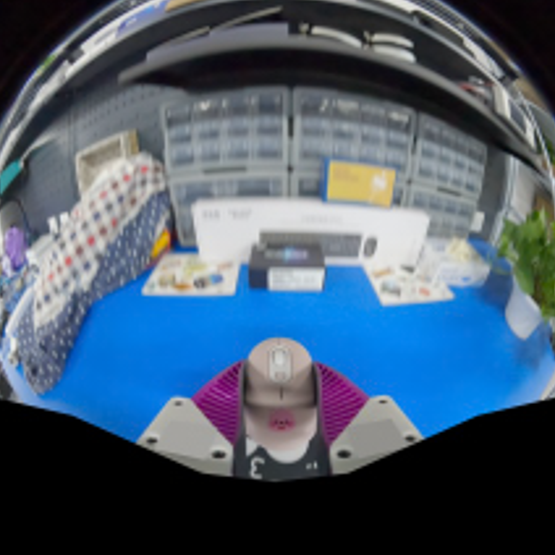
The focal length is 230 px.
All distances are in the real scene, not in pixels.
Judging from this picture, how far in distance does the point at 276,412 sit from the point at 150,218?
0.508m

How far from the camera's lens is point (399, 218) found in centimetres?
44.2

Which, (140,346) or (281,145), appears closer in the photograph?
(140,346)

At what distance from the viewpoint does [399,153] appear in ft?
1.352

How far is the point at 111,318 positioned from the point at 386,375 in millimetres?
511

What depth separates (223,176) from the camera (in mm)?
468

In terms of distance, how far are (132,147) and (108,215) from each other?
0.277 m

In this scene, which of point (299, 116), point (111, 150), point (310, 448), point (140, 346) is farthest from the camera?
point (111, 150)

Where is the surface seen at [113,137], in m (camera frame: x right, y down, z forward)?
(-0.476, -0.406, 0.431)

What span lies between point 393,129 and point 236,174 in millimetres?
374

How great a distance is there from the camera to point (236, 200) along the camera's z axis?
474 mm

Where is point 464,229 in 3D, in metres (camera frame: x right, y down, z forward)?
(0.586, -0.148, 0.519)

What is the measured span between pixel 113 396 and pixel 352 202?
553 mm

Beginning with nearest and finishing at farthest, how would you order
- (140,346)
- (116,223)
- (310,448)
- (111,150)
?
(310,448)
(140,346)
(116,223)
(111,150)

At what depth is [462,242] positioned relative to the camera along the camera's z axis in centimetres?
42.7

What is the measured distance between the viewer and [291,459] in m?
0.198

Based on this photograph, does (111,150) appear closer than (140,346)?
No

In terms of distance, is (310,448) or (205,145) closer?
(310,448)

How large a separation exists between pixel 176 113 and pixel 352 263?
0.533m

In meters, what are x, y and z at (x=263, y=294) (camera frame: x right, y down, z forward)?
(-0.028, 0.033, 0.440)

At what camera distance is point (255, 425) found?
0.407 feet

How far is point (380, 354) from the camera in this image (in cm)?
32.0

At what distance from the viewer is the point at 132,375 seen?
10.99 inches
